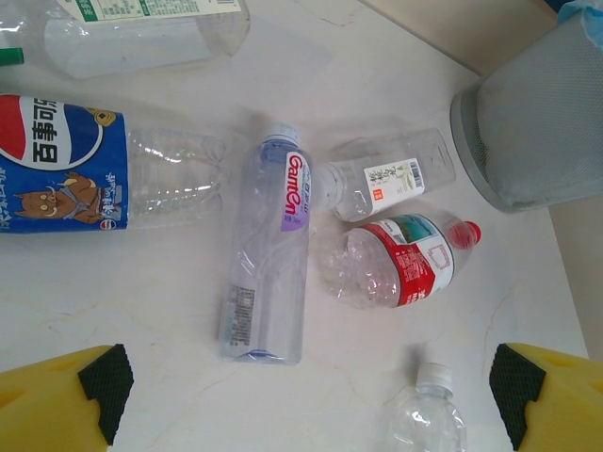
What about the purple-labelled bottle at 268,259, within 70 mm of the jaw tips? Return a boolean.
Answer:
false
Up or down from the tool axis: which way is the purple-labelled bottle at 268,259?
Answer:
down
